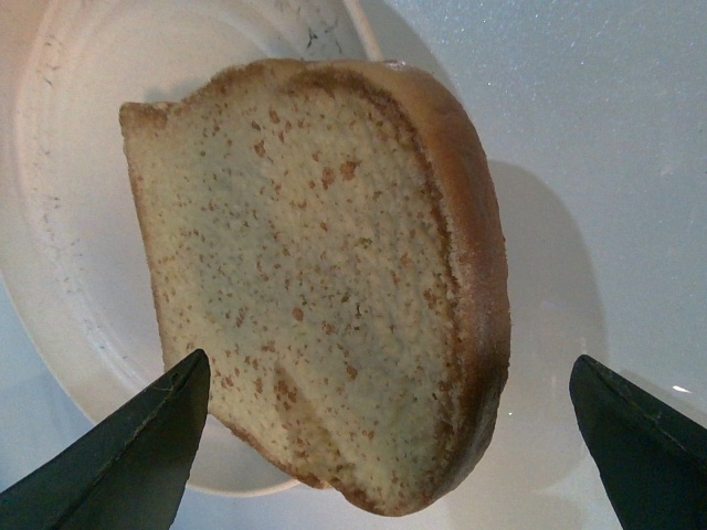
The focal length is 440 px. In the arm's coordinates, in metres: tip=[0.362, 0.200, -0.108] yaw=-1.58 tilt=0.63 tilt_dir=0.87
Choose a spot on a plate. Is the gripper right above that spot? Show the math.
Plate: pixel (74, 265)
Where the gripper would land: (387, 368)
Offset right in the image ≈ -0.187 m
Offset up in the image ≈ 0.006 m
Image right, in the arm's axes = (cos(yaw), sin(yaw)) = (cos(-1.58), sin(-1.58)) = (-0.009, -1.000)
Image up, in the arm's axes = (-sin(yaw), cos(yaw)) = (1.000, -0.009)
Move = offset right × image right + offset up × image up = -0.187 × (-0.009, -1.000) + 0.006 × (1.000, -0.009) = (0.008, 0.187) m
New position = tip + move = (0.362, 0.200) + (0.008, 0.187) = (0.370, 0.387) m
Distance to move = √(0.008² + 0.187²) = 0.187 m
Lined up (within 0.02 m)? 0.187 ≥ 0.02, so no
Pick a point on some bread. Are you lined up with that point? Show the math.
Bread: pixel (315, 198)
Where the gripper would land: (387, 368)
Offset right in the image ≈ -0.015 m
Offset up in the image ≈ 0.038 m
Image right, in the arm's axes = (cos(yaw), sin(yaw)) = (cos(-1.58), sin(-1.58)) = (-0.009, -1.000)
Image up, in the arm's axes = (-sin(yaw), cos(yaw)) = (1.000, -0.009)
Move = offset right × image right + offset up × image up = -0.015 × (-0.009, -1.000) + 0.038 × (1.000, -0.009) = (0.038, 0.015) m
New position = tip + move = (0.362, 0.200) + (0.038, 0.015) = (0.400, 0.215) m
Distance to move = √(0.038² + 0.015²) = 0.041 m
Lined up (within 0.02 m)? 0.041 ≥ 0.02, so no
